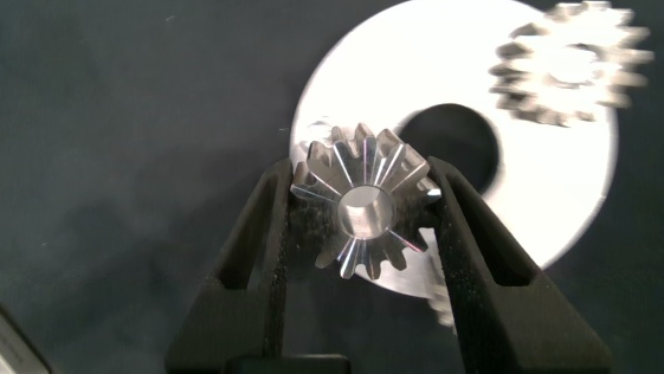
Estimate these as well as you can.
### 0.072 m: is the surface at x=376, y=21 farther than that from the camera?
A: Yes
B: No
A

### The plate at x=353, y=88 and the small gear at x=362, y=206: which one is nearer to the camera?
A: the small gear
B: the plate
A

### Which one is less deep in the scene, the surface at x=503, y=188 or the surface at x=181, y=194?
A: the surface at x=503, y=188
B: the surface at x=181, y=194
A

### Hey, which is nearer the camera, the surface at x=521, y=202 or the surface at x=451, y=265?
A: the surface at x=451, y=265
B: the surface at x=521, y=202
A

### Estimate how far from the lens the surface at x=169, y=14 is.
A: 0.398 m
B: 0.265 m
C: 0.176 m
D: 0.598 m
C

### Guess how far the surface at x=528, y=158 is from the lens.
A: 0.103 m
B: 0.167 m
B

